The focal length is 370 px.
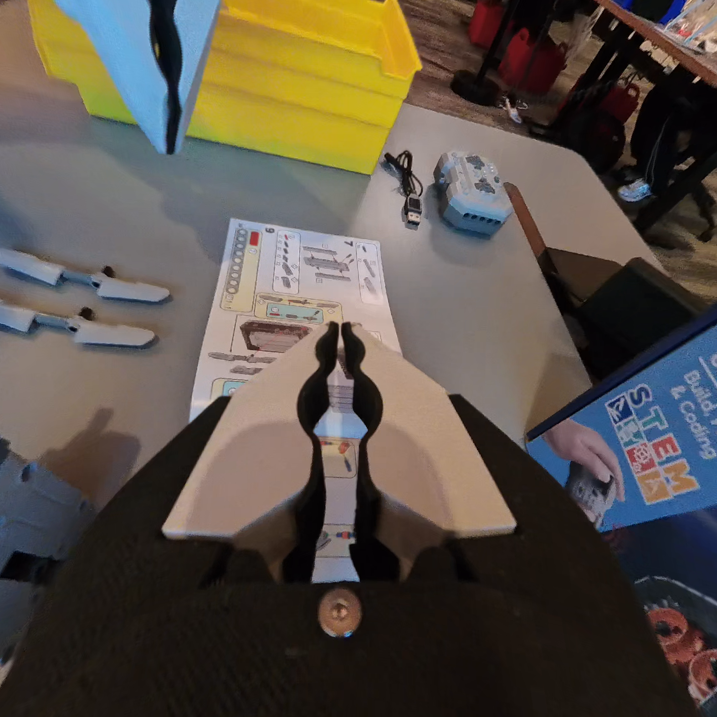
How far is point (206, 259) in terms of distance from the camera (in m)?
0.26

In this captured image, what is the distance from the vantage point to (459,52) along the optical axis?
3.28 meters

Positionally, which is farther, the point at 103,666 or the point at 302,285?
the point at 302,285

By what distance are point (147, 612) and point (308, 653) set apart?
25mm

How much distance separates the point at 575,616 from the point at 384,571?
138mm

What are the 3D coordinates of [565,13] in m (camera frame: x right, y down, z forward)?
(1.525, -2.569, 2.770)

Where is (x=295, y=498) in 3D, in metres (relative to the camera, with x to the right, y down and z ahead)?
(-0.012, 0.026, 0.069)

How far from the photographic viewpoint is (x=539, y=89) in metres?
3.12

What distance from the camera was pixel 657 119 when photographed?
2.09 metres

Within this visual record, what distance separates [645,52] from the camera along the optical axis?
6.122ft

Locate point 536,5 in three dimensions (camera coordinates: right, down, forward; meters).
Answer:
(1.319, -2.644, 2.776)

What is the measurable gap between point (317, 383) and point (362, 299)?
0.18 meters

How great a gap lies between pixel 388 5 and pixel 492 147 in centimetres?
20.7

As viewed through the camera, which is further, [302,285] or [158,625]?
[302,285]

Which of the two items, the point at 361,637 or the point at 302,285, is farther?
the point at 302,285

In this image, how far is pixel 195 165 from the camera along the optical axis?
0.32 meters

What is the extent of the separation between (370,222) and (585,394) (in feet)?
0.74

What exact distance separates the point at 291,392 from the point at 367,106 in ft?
1.06

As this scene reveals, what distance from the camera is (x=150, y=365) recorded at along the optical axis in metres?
0.20

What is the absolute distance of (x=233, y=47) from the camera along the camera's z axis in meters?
0.28

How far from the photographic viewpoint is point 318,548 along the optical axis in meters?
0.17
